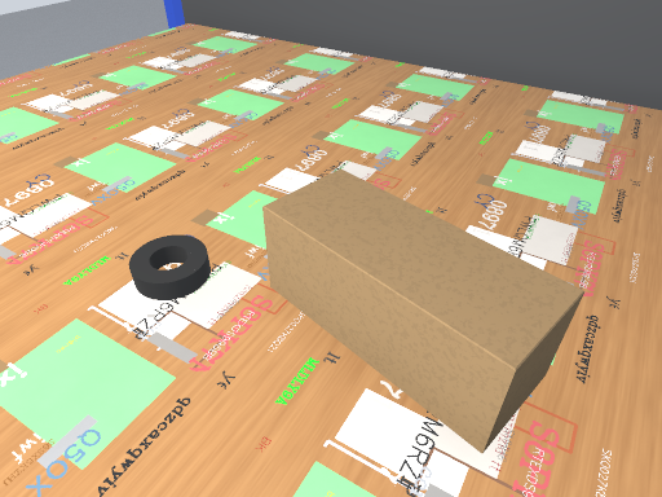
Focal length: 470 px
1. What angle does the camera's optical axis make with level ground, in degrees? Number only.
39
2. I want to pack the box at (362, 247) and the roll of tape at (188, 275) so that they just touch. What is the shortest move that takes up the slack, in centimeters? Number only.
5.6
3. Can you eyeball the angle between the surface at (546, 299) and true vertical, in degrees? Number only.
90
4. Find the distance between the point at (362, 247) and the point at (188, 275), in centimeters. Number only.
15.8
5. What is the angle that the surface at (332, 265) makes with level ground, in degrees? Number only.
90
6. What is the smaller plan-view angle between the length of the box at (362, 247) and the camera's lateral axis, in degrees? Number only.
46
